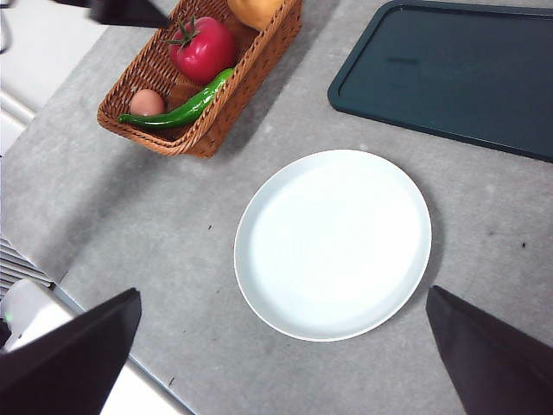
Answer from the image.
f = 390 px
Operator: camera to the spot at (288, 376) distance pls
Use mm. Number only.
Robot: 331
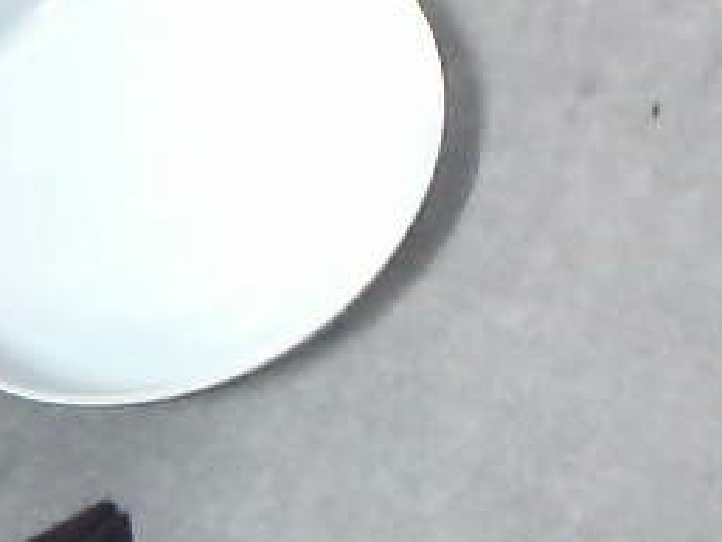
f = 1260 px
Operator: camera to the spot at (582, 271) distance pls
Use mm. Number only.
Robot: 384
